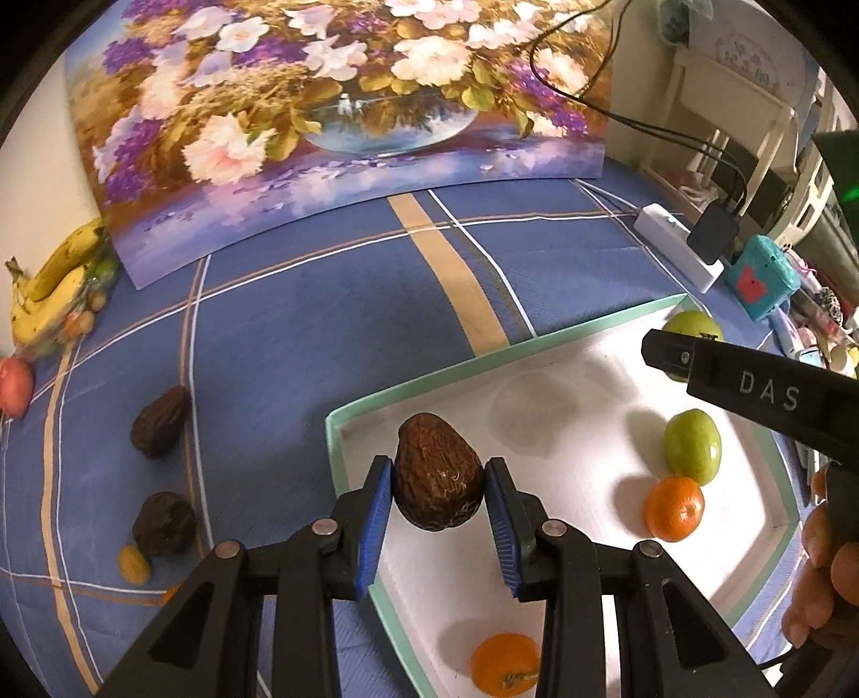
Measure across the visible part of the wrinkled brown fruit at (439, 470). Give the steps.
Physical span: about 4.3 cm
Edges: (439, 416), (439, 531)
Span in the image = 531 - 416 = 115 px
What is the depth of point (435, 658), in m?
0.124
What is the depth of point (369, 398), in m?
0.162
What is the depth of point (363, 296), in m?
0.226
